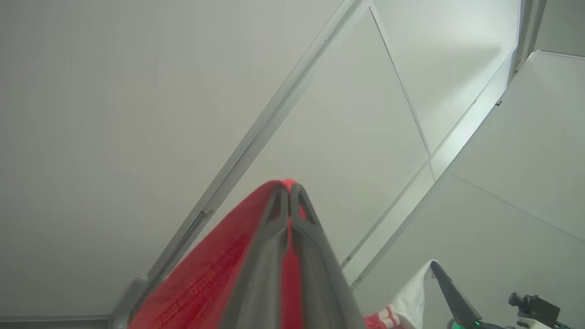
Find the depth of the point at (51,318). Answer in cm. 50.8
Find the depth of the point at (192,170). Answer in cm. 54.8
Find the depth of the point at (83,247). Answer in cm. 48.7
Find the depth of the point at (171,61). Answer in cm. 39.4
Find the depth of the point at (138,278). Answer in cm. 61.7
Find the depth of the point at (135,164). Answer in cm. 46.9
